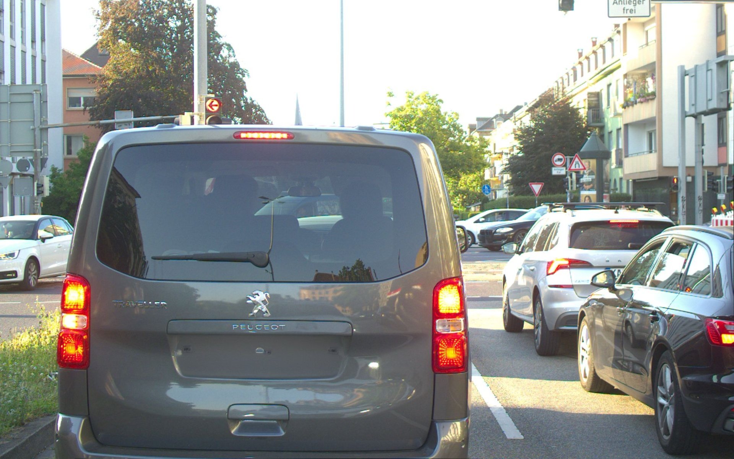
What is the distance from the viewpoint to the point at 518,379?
1197cm

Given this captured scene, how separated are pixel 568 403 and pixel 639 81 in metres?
64.8

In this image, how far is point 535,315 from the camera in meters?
14.9

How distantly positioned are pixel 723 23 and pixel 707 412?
62.3 metres

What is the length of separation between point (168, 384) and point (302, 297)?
67 cm

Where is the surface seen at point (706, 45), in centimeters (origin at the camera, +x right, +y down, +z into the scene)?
(1738, -904, 6657)

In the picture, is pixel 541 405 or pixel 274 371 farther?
pixel 541 405

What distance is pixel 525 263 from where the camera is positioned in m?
15.6

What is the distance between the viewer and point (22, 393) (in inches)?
323

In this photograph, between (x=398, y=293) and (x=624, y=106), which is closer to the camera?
(x=398, y=293)

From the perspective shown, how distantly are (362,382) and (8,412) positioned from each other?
343cm

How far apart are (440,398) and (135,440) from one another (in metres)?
1.29

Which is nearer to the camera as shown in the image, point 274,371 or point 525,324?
point 274,371

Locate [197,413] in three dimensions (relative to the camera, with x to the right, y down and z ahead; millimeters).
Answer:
(-696, 783, 5473)

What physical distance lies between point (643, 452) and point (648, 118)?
6388 centimetres

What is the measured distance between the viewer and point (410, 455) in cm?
550

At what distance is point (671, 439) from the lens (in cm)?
827

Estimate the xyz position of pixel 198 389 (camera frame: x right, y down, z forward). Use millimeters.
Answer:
(-700, 689, 5518)

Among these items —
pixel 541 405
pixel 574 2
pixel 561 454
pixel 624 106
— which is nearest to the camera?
pixel 561 454

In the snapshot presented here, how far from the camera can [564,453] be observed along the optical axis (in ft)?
27.3

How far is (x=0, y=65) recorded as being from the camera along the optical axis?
7276 cm

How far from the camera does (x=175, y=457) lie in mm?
5501

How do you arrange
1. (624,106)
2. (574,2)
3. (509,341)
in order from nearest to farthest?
(509,341) < (574,2) < (624,106)
